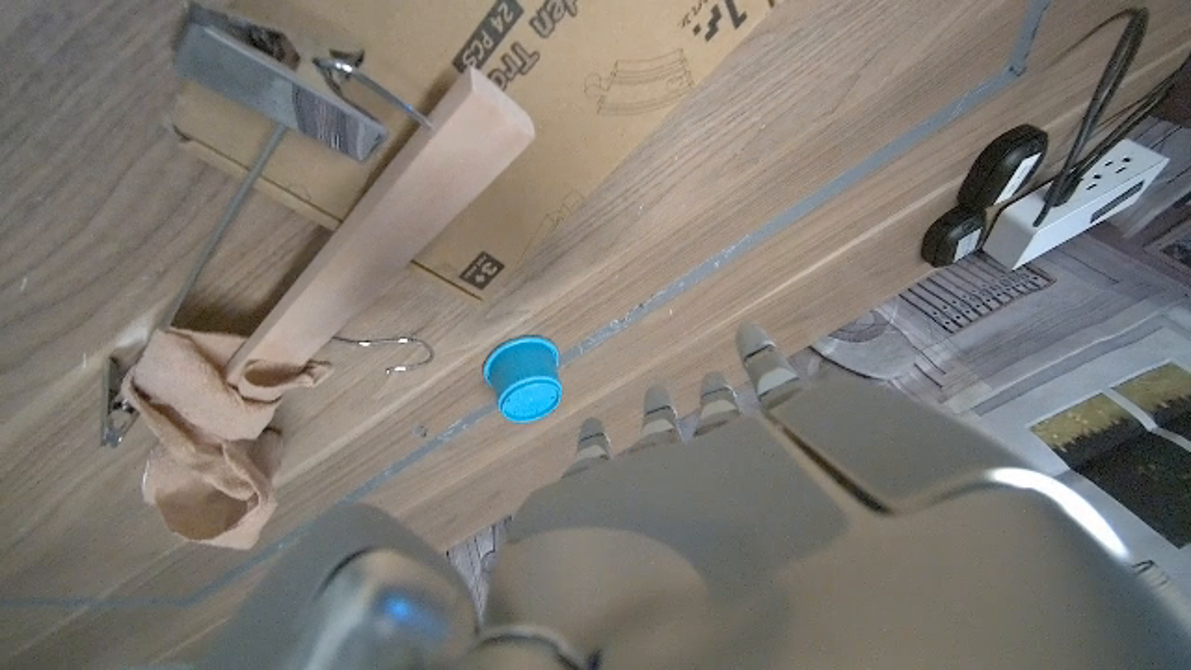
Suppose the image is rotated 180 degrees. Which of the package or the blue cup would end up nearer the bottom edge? the package
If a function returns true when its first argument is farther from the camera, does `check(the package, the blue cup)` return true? no
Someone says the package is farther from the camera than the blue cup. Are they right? no
